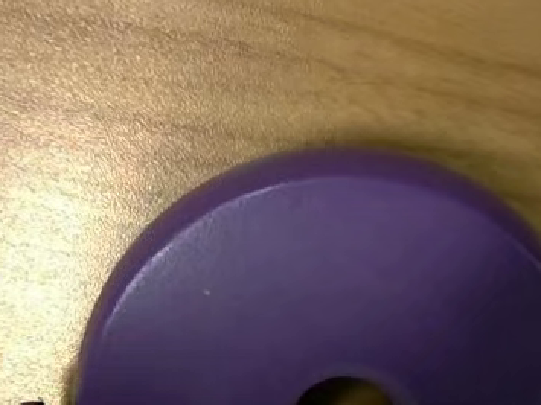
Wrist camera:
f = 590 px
The photo places the spot at pixel (273, 117) at a depth of 9 cm.
The spot at pixel (336, 191) sits 8 cm from the camera.
The z-distance from the camera to the spot at pixel (378, 35) is 9 cm.
Of the spot at pixel (305, 262) and the spot at pixel (137, 233), the shallower in depth is the spot at pixel (305, 262).
The camera sees the spot at pixel (314, 41) at a depth of 9 cm.
Going straight from the spot at pixel (273, 117) to the spot at pixel (378, 35) covers 2 cm.
From where the picture was taken, the spot at pixel (275, 163) is about 8 cm away.
